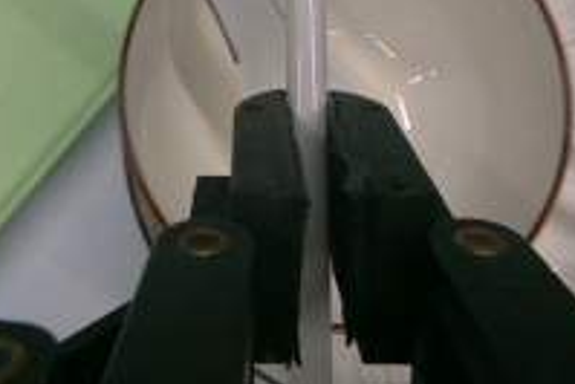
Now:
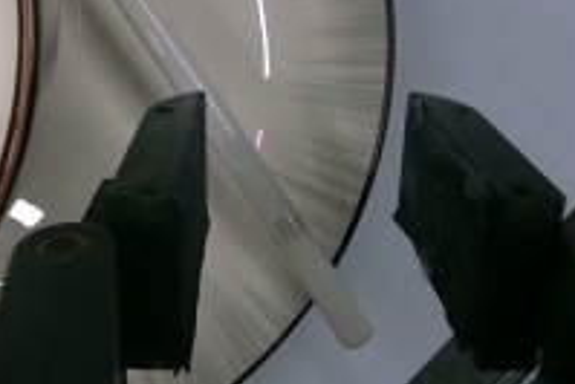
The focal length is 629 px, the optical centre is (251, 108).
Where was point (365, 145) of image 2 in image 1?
out of view
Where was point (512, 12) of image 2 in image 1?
out of view
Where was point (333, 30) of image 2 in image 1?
out of view
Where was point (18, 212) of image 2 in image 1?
hidden
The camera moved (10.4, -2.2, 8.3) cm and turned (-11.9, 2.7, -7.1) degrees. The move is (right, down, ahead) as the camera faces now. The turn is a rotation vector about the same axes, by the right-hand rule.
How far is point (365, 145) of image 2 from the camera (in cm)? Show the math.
Match in image 1: out of view, so can't triangulate
Depth by eye ≈ 13.6 cm
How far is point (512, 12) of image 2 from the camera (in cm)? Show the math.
Match in image 1: out of view, so can't triangulate
Depth by eye ≈ 16.8 cm
